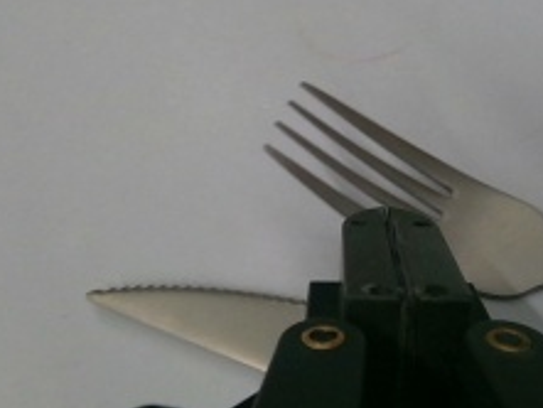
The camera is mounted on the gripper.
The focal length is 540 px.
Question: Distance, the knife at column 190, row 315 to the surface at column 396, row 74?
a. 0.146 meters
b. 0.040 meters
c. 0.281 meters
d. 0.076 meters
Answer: d

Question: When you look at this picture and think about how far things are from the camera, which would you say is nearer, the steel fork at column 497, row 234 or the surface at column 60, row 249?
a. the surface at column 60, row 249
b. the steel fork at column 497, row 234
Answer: b

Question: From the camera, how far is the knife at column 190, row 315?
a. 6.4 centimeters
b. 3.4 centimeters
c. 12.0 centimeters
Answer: c

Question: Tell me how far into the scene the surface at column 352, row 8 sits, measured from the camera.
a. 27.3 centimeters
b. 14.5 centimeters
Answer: b

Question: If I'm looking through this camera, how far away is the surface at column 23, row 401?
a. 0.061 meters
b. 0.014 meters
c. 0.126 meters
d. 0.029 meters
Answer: c

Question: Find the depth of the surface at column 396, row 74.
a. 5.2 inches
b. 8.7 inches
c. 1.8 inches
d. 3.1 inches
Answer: a

